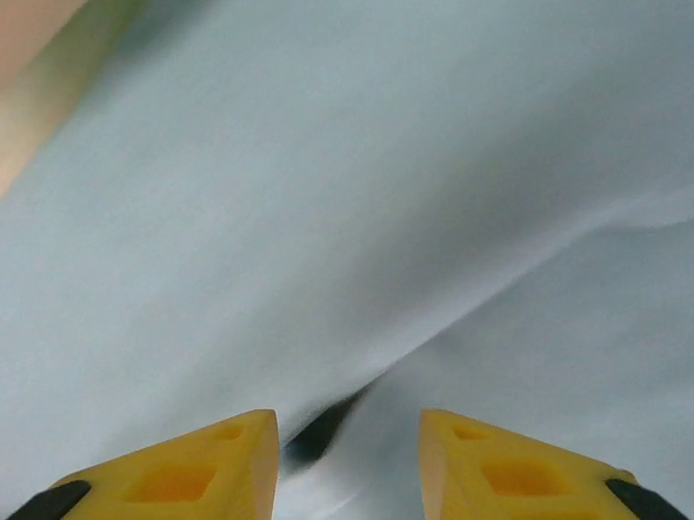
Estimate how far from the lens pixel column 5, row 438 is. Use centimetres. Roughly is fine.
It's 28 centimetres away.

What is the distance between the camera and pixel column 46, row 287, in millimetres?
About 250 millimetres.

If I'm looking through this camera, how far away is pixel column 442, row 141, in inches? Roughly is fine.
Around 7 inches.

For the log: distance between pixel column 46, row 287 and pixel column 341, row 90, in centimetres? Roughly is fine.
roughly 19 centimetres

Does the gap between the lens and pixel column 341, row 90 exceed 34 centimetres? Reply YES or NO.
NO

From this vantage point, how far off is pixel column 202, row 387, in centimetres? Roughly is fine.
Looks like 22 centimetres.

